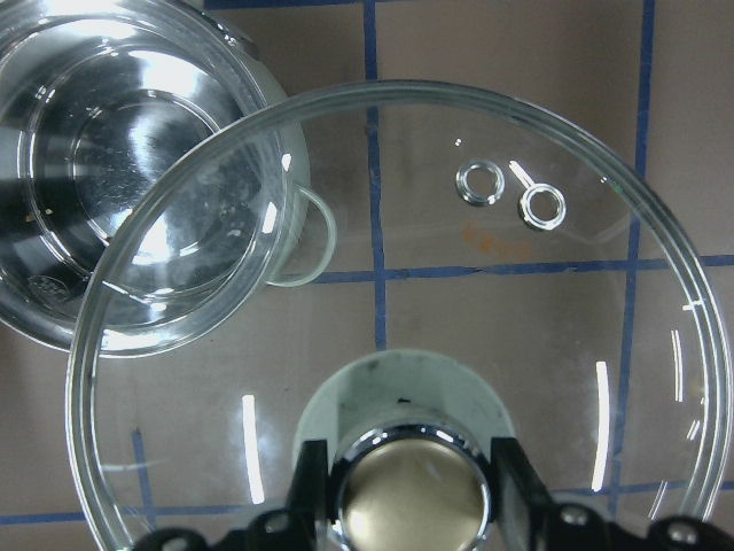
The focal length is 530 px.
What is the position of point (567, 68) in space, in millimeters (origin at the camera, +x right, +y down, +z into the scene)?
(167, -175, 451)

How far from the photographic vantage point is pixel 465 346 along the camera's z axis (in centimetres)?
50.1

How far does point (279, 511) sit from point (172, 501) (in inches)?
19.13

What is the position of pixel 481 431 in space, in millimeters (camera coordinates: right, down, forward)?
(33, 45, 155)

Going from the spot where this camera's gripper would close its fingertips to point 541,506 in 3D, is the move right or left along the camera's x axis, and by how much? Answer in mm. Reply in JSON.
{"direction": "right", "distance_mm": 26}

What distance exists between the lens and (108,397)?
20.01 inches

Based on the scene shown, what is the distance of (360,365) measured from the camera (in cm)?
16.2

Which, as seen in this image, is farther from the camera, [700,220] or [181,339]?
[700,220]

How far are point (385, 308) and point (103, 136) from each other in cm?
27.5

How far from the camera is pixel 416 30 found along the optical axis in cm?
44.3

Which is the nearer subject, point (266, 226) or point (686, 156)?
point (266, 226)

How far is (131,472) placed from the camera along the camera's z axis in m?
0.52

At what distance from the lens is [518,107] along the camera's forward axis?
0.638 feet

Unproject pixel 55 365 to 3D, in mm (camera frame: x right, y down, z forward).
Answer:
(-295, 85, 501)

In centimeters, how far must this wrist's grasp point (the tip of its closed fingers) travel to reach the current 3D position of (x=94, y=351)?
12.4

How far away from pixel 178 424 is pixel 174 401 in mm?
24

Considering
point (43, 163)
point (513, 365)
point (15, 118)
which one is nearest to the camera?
point (15, 118)

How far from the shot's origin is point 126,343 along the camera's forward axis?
0.36 metres

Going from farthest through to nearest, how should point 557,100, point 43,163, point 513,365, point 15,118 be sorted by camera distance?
point 513,365
point 557,100
point 43,163
point 15,118

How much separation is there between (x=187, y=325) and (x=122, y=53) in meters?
0.20

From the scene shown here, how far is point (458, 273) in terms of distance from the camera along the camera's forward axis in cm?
48.7

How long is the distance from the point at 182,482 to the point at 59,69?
38.3 centimetres

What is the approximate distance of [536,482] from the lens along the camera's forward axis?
0.415ft

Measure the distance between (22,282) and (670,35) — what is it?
545 mm

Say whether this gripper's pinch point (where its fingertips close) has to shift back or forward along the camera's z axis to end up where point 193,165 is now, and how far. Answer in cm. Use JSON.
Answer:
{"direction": "forward", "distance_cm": 3.8}

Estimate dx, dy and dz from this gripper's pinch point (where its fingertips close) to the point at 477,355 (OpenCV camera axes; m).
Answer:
(0.090, 0.017, 0.343)

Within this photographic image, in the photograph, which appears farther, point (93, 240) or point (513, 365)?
point (513, 365)
